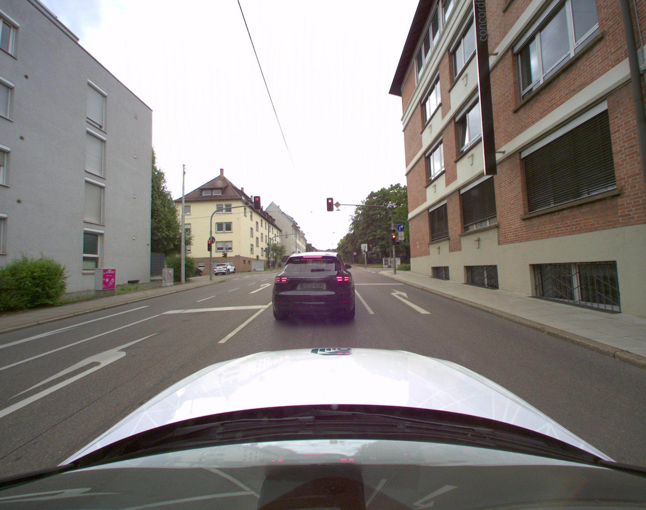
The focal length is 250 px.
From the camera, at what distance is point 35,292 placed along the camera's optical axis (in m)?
8.86

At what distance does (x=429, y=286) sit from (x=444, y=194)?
5.49 meters

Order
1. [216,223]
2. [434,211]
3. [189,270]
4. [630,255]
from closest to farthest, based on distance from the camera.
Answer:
[630,255] < [434,211] < [189,270] < [216,223]

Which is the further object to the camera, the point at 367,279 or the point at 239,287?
the point at 367,279

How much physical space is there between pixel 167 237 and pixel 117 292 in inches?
328

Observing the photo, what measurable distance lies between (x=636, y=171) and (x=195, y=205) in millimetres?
42765

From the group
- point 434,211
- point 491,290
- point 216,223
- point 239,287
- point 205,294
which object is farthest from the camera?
point 216,223

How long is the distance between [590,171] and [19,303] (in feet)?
56.4

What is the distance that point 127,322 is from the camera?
6.83 metres

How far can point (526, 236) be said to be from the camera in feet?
26.2

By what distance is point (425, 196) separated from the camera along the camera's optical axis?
16247 millimetres

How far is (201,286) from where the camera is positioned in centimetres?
1609

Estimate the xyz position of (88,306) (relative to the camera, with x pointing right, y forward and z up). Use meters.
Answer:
(-8.74, 9.41, -1.89)

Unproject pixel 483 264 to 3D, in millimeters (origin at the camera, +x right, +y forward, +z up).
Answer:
(6737, 10211, -401)

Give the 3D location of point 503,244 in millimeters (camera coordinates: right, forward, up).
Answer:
(6709, 9021, 378)

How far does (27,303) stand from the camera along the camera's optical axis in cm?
878

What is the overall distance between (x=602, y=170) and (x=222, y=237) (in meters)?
39.0

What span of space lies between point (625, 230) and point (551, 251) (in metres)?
1.85

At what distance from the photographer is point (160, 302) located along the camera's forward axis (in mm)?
10029

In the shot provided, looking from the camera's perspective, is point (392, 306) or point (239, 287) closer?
point (392, 306)

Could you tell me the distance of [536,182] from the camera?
7640 millimetres

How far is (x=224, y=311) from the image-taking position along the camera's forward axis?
7.37 m
